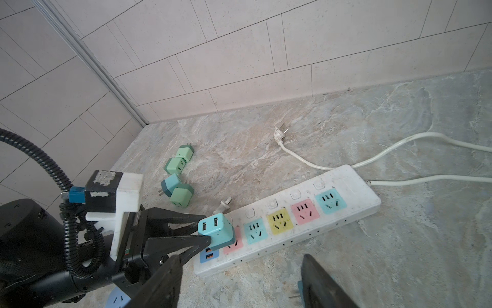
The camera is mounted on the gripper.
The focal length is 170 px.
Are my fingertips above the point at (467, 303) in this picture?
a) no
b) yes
b) yes
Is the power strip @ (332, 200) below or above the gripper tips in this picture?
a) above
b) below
a) above
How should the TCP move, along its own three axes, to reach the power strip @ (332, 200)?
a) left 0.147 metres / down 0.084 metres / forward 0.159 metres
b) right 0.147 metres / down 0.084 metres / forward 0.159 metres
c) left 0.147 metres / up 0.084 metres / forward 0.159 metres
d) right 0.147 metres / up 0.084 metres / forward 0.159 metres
b) right 0.147 metres / down 0.084 metres / forward 0.159 metres
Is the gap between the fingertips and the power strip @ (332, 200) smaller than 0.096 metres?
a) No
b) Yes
a) No
